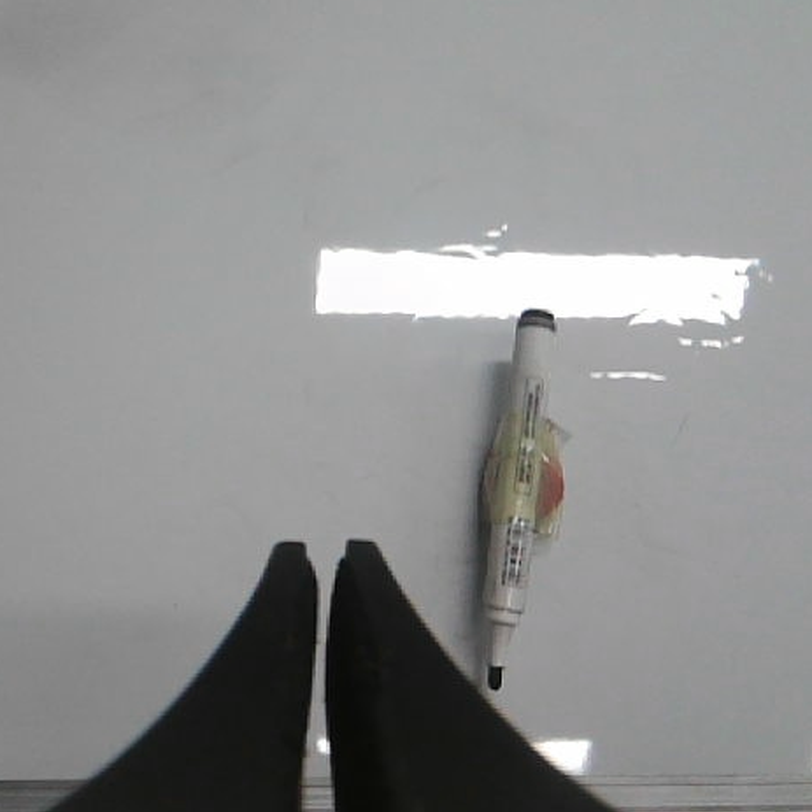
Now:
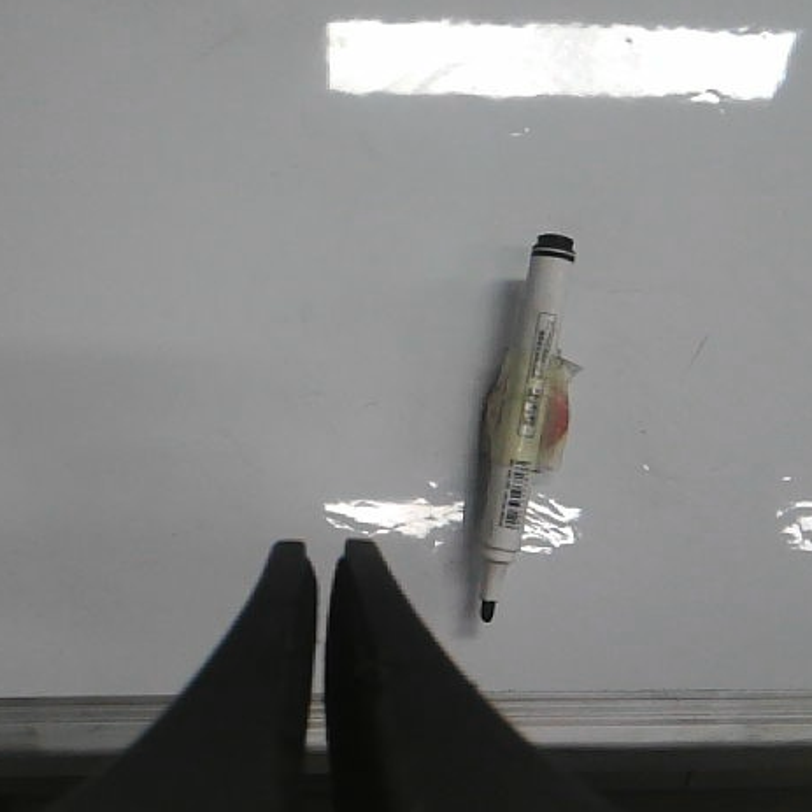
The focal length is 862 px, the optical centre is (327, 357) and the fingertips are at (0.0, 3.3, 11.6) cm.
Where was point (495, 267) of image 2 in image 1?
[484, 351]
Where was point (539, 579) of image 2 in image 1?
[545, 645]
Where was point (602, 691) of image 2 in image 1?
[618, 775]
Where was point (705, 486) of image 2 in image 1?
[700, 557]
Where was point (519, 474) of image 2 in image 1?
[518, 531]
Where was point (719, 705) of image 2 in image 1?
[741, 792]
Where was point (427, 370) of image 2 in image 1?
[424, 444]
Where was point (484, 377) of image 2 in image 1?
[480, 450]
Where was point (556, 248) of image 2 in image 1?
[539, 318]
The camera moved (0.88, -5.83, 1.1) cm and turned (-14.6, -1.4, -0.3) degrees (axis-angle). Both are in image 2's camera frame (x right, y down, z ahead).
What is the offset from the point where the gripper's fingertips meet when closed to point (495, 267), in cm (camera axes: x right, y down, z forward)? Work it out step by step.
Same point in image 1: (484, 351)
Lens distortion: small
Corrected for the turn = (484, 351) rotated by (14.6, 1.4, 0.3) degrees = (513, 126)
Parallax in y = 126 - 267 = -141 px
Pixels from centre = 126 - 357 = -231 px
Depth = (focal length * move down - pixels from centre * move ahead) / parallax = (862 * (-5.83) - (-231) * 1.1) / (-141) = (-5025.46 - (-254.1)) / (-141) = -4771.36 / (-141) = 33.8 cm
Right of the camera = (x - centre x) * depth / focal length = (495 - 327) * 33.8 / 862 = 6.6 cm
Down from the camera = (y - centre y) * depth / focal length = (267 - 357) * 33.8 / 862 = -3.5 cm
Offset = (right, down, depth) - fingertips = (6.6, -3.5, 33.8) - (0.0, 3.3, 11.6) = (6.6, -6.8, 22.2) cm
Between the fingers? no
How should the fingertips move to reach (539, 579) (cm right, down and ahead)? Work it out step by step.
Same point in image 1: (545, 645)
Lens distortion: small
Corrected for the turn = (545, 645) rotated by (14.6, 1.4, 0.3) degrees = (555, 418)
Parallax in y = 418 - 579 = -161 px
Pixels from centre = 418 - 357 = 61 px
Depth = (focal length * move down - pixels from centre * move ahead) / parallax = (862 * (-5.83) - 61 * 1.1) / (-161) = (-5025.46 - 67.1) / (-161) = -5092.56 / (-161) = 31.6 cm
Right of the camera = (x - centre x) * depth / focal length = (539 - 327) * 31.6 / 862 = 7.8 cm
Down from the camera = (y - centre y) * depth / focal length = (579 - 357) * 31.6 / 862 = 8.1 cm
Offset = (right, down, depth) - fingertips = (7.8, 8.1, 31.6) - (0.0, 3.3, 11.6) = (7.8, 4.8, 20.0) cm
Between the fingers? no
